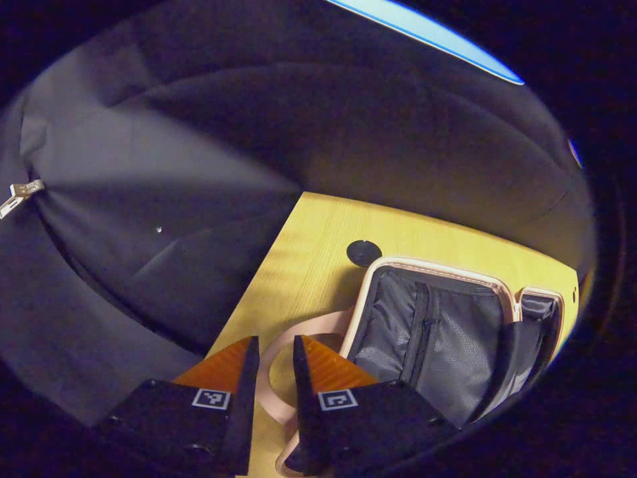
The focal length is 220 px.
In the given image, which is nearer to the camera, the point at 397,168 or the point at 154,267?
the point at 397,168

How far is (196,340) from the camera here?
370 millimetres

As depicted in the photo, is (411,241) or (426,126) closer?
(426,126)

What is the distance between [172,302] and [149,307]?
6.2 cm

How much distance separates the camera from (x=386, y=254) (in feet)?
1.04

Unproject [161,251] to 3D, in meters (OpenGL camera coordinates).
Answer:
(-0.333, -0.031, -0.372)

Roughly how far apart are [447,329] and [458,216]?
25.6 cm

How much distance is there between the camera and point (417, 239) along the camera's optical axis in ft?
1.13

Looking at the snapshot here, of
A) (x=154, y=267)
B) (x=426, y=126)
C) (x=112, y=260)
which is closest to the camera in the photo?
(x=426, y=126)

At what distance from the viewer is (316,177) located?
0.37 metres

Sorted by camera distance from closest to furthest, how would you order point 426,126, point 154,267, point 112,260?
1. point 426,126
2. point 112,260
3. point 154,267

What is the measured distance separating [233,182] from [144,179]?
17.4cm

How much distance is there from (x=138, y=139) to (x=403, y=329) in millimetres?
486

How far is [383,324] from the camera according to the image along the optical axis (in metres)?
0.20

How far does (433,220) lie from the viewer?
0.38 m

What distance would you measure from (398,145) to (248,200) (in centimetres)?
31.0

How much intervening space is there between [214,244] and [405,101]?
0.45m

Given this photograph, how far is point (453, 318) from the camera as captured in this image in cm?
20.1

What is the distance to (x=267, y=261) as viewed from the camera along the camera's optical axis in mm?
313

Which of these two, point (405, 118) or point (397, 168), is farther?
point (397, 168)

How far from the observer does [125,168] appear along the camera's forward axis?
23.6cm

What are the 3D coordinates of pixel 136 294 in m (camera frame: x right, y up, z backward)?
(-0.390, -0.139, -0.329)

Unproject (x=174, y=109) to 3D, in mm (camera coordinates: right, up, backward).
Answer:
(-214, 241, -222)
